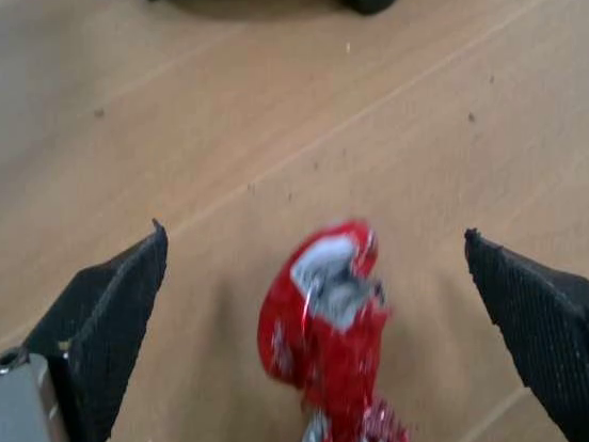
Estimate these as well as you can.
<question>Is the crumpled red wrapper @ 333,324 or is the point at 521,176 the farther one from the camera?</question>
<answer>the point at 521,176</answer>
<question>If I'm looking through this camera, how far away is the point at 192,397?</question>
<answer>~150 mm</answer>
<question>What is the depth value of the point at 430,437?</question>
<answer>~131 mm</answer>
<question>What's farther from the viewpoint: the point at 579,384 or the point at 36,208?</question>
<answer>the point at 36,208</answer>
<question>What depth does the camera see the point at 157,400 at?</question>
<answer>~151 mm</answer>
